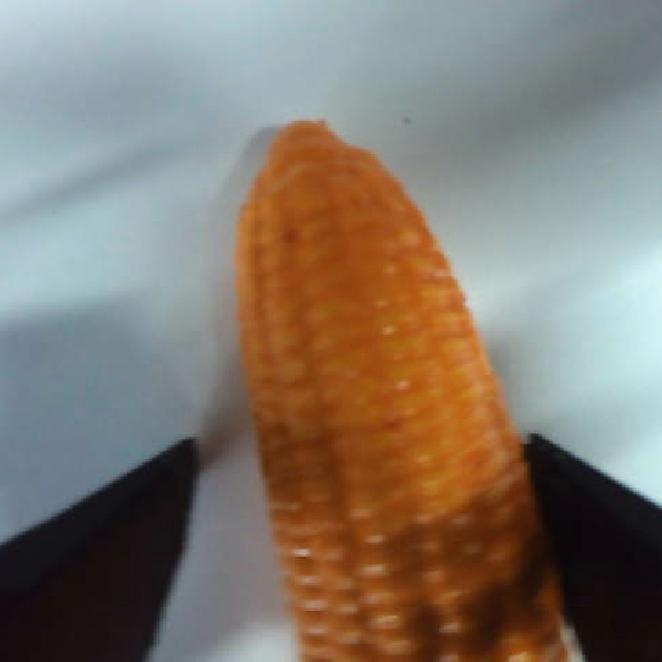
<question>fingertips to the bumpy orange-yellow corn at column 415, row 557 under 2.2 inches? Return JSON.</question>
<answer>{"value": true}</answer>
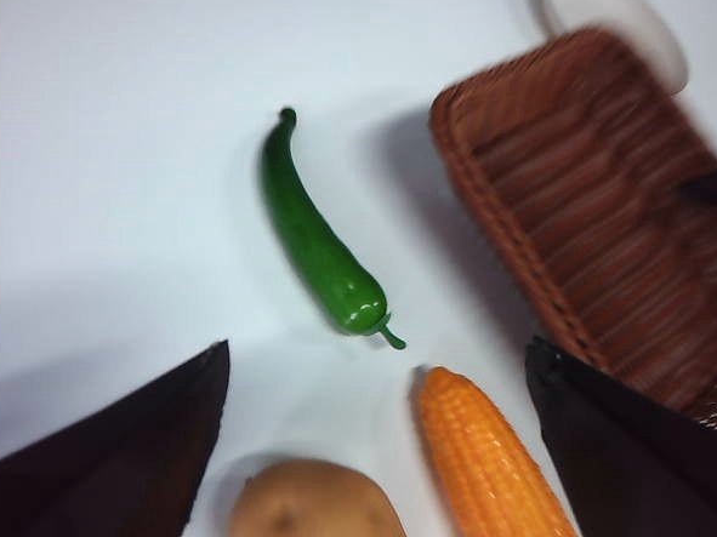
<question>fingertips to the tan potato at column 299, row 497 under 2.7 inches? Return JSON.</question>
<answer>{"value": false}</answer>
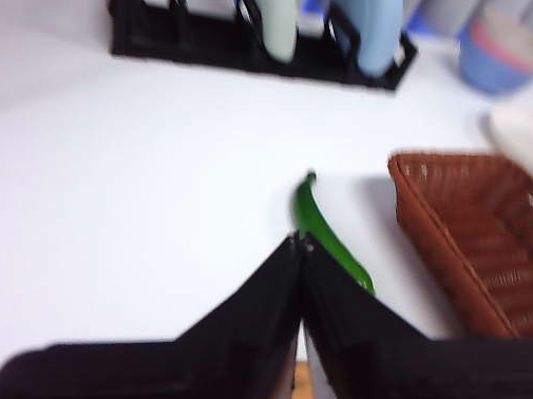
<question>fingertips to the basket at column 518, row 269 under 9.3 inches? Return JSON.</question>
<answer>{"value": false}</answer>
